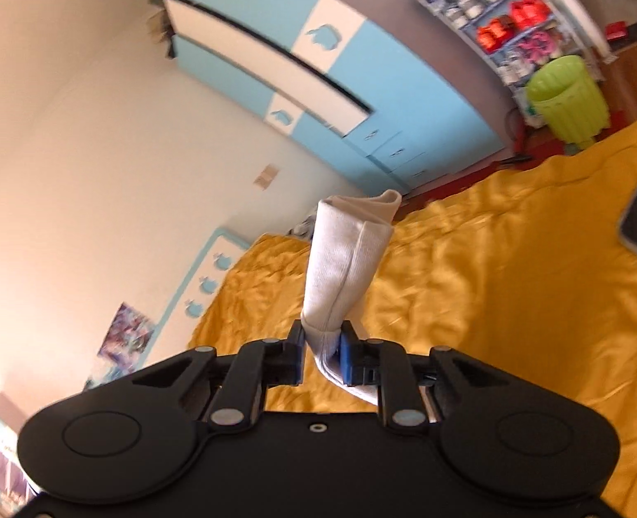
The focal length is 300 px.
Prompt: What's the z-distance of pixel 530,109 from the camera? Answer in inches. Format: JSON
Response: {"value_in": 37.6}

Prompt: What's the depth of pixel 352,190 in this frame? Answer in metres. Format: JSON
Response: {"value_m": 2.098}

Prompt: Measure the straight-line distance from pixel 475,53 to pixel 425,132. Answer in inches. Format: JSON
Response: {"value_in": 19.3}

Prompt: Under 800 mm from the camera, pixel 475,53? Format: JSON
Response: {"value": false}

